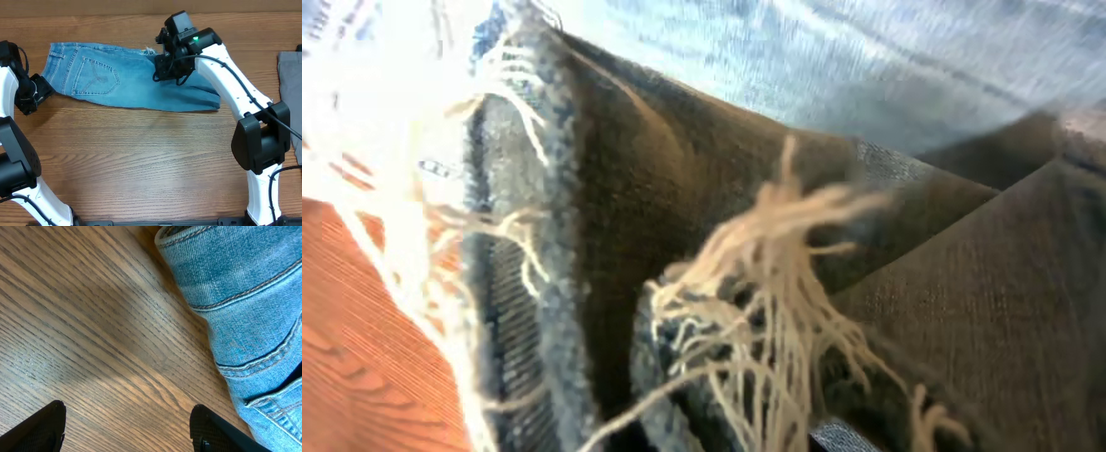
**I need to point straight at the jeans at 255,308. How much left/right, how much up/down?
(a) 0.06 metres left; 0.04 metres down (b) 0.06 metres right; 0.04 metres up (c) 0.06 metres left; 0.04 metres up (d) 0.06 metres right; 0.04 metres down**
b

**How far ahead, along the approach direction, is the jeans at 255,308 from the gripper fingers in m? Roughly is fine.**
0.02 metres.

